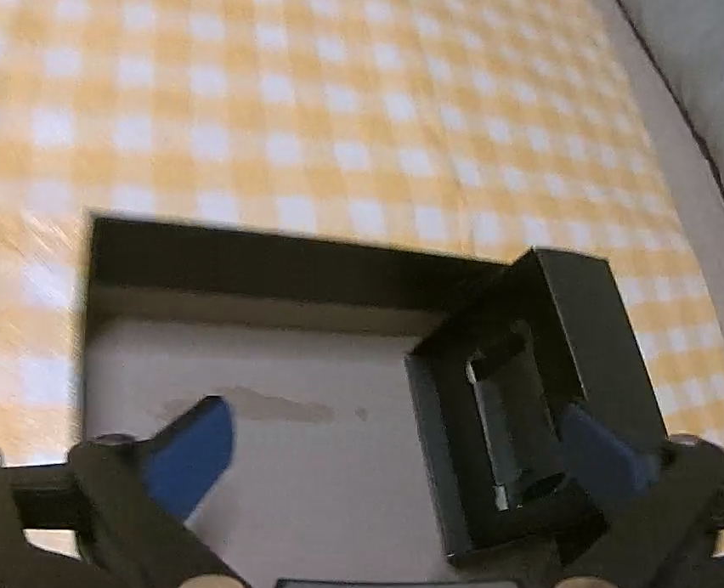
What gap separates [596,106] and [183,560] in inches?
19.91

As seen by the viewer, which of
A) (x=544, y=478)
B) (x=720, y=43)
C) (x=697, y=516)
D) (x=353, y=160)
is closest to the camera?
(x=697, y=516)

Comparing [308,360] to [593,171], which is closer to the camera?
[308,360]

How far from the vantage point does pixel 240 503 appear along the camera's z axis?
23.3cm

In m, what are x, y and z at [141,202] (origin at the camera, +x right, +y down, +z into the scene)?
(-0.099, -0.040, 0.269)

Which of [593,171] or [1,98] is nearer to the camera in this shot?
[1,98]

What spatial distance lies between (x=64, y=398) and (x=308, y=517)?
106mm

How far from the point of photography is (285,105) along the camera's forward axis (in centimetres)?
33.0

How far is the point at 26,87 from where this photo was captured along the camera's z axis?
259 millimetres

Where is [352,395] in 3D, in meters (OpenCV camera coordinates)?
(-0.004, 0.045, 0.278)

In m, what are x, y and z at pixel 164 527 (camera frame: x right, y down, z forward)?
(-0.026, 0.031, 0.077)

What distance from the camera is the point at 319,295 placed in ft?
0.84

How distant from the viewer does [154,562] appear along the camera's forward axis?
68 mm

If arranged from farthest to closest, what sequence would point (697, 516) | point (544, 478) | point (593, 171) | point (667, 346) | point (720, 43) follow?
point (720, 43), point (593, 171), point (667, 346), point (544, 478), point (697, 516)

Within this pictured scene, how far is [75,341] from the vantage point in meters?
0.23

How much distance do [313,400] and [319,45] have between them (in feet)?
0.70

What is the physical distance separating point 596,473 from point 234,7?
0.33m

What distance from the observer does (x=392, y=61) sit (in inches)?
15.02

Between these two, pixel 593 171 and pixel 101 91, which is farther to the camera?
pixel 593 171

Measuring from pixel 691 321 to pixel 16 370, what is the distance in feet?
1.40

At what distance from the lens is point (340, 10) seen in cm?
38.0

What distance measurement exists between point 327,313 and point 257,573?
111 millimetres

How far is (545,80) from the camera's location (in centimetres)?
46.5
